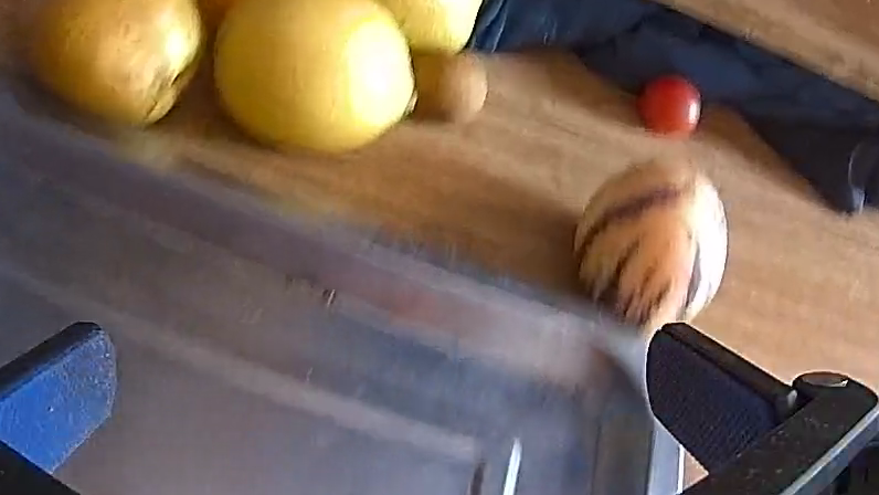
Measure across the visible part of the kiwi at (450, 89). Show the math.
True size ≈ 2.4 cm
Opposite edges: (450, 125), (451, 55)
Size in pixels = √((451 − 450)² + (125 − 55)²) = 70 px
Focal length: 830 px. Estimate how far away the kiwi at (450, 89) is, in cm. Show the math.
Distance from the camera = focal length × true size / size in pixels = 830 × 2.4 / 70 = 28.5 cm
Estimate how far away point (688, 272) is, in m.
0.231
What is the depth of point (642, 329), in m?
0.239
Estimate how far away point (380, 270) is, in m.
0.233
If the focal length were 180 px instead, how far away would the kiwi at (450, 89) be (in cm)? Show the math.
Distance from the camera = focal length × true size / size in pixels = 180 × 2.4 / 70 = 6.2 cm
